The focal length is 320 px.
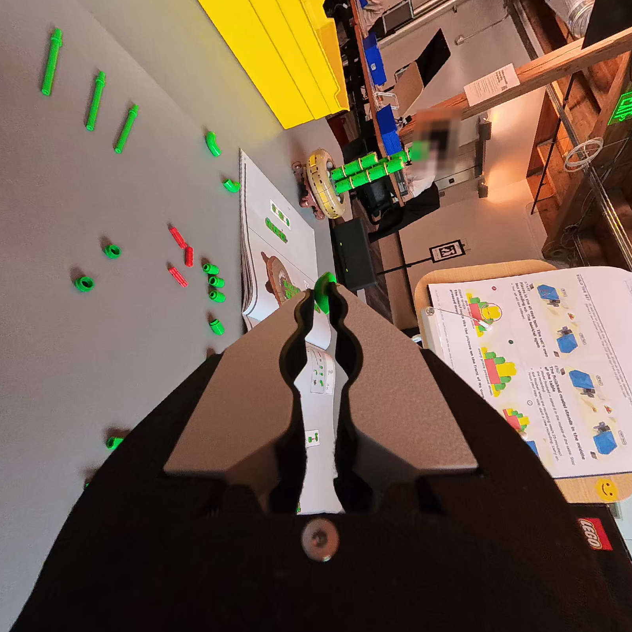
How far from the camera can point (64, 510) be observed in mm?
139

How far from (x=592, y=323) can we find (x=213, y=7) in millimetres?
624

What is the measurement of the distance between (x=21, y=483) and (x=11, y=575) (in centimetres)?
3.1

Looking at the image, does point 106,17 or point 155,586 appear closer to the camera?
point 155,586

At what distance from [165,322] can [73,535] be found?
16.7 centimetres

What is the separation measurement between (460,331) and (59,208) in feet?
1.51

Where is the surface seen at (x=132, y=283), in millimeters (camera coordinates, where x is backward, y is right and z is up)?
(-195, -110, 20)

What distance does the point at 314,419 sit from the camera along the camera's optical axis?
0.36 metres

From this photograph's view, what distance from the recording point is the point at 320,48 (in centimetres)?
38.0

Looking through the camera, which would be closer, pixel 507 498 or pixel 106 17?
pixel 507 498

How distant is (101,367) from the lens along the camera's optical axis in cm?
16.7

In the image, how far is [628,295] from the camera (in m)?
0.47

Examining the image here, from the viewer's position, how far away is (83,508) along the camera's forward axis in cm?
5.9

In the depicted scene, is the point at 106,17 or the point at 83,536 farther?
the point at 106,17

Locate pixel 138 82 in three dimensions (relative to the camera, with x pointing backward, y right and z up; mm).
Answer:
(-239, -129, 171)

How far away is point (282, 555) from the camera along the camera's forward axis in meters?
0.05

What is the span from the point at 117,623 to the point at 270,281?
0.29 meters

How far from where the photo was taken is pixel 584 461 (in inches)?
15.33

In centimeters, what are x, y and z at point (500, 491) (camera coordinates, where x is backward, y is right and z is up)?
(-5.9, 3.5, -3.3)

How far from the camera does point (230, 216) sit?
1.000ft

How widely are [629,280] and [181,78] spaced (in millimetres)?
672
